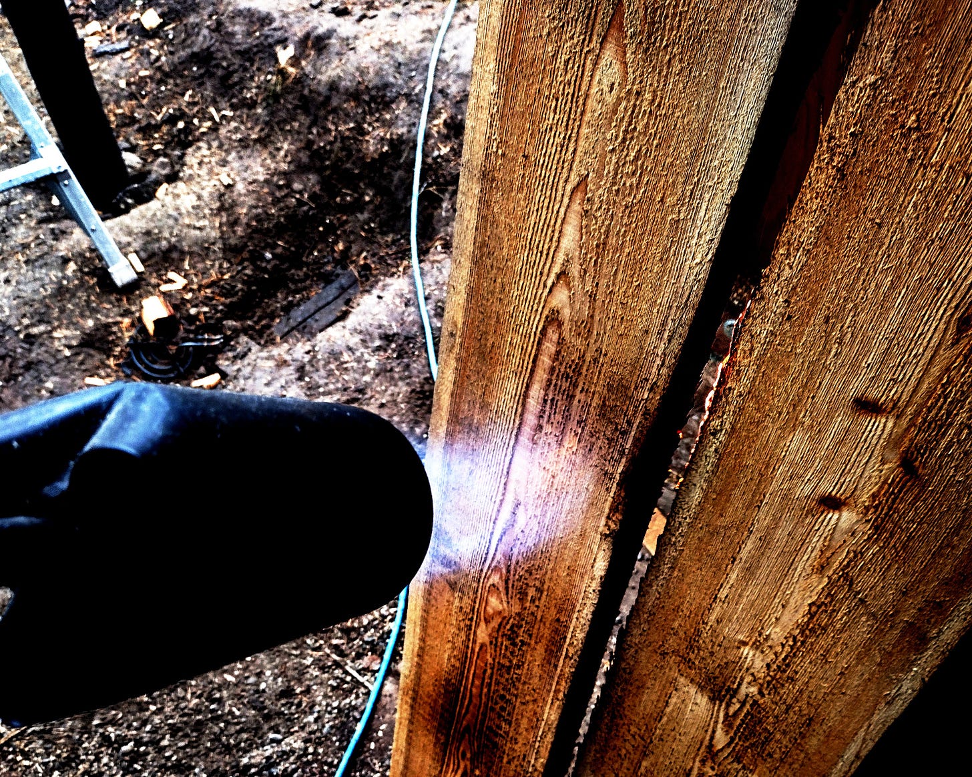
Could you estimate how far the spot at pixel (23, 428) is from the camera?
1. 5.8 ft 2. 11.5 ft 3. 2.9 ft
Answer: 3
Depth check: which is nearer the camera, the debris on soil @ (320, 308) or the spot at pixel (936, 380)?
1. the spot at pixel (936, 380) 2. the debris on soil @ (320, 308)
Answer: 1
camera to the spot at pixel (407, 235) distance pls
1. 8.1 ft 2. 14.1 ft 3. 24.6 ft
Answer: 1
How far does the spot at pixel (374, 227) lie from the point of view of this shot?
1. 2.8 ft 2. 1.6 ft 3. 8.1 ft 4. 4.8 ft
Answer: 3
